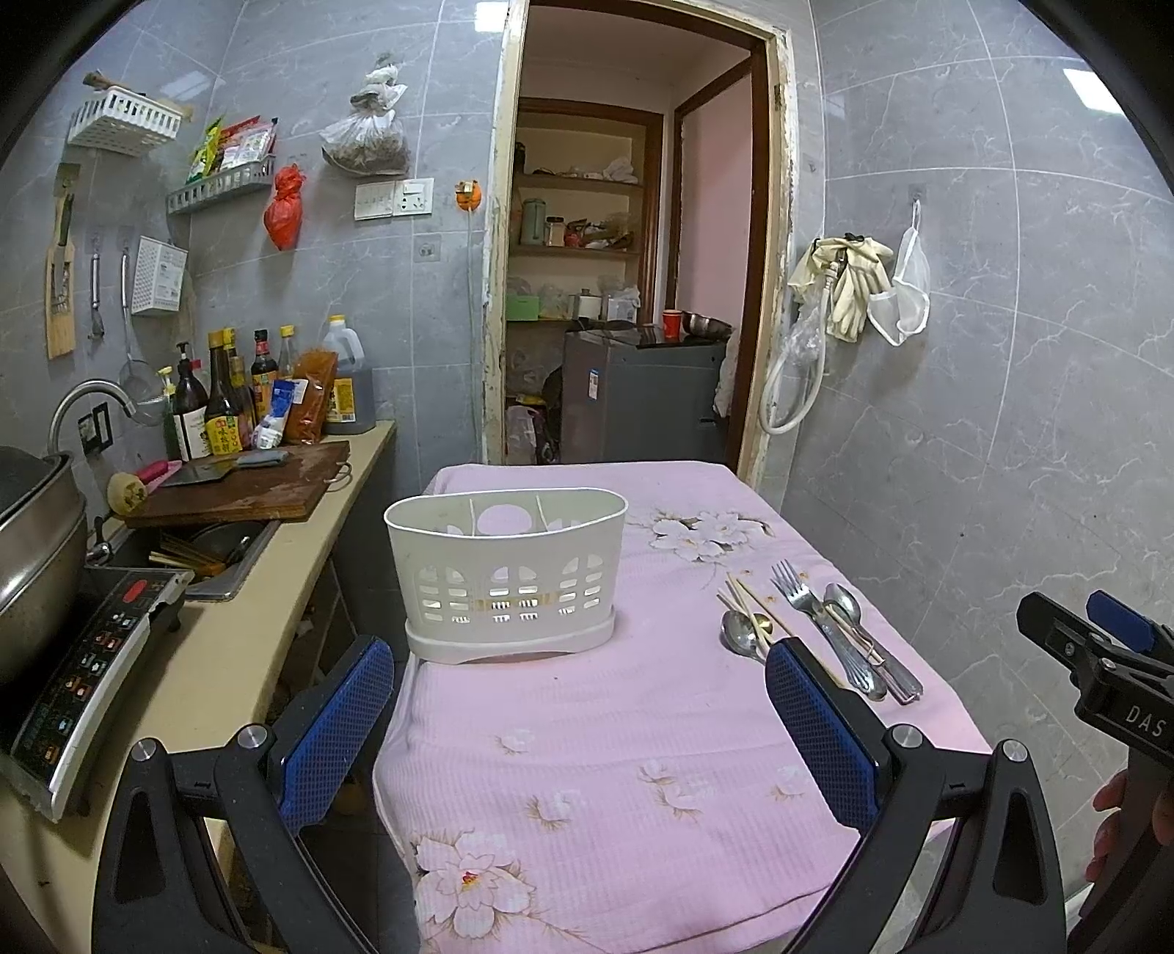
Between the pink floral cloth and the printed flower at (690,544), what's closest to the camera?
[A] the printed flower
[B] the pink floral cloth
[B]
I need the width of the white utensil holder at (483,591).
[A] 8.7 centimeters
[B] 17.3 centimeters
[B]
